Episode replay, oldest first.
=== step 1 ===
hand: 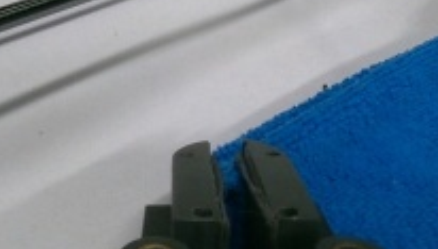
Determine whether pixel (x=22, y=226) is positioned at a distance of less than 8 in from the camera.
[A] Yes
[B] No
[A]
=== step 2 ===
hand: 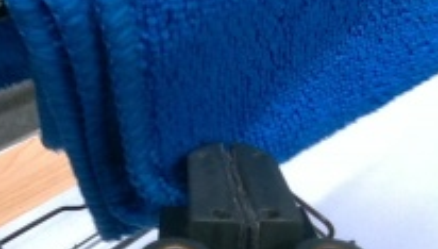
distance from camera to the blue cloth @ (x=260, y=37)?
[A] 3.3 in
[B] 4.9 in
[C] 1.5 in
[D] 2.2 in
[B]
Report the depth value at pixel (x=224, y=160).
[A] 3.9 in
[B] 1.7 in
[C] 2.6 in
[A]
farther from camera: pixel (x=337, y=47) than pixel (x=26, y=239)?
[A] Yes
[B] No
[B]
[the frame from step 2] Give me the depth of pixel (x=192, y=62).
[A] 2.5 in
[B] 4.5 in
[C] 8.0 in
[B]
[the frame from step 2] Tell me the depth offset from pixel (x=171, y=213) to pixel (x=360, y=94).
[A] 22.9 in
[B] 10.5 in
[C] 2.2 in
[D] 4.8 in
[C]
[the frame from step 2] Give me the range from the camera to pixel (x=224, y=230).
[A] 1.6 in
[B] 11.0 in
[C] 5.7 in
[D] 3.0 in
[D]
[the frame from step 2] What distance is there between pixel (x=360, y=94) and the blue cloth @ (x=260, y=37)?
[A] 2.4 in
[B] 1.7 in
[B]
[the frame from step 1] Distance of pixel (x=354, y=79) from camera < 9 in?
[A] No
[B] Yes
[B]
